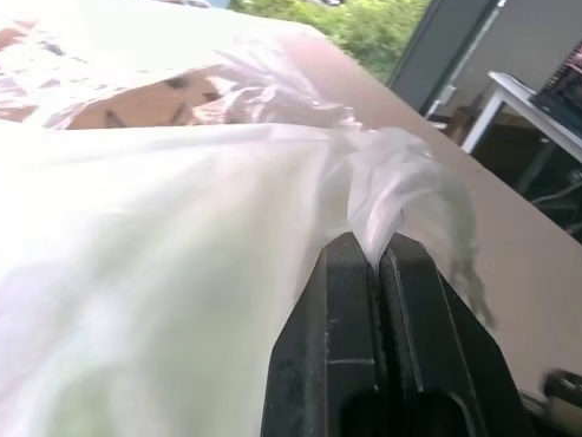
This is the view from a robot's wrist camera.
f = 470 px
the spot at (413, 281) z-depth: 7.1cm
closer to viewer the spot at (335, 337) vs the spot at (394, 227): the spot at (335, 337)
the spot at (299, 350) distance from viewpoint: 6.5cm
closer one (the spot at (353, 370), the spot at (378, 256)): the spot at (353, 370)
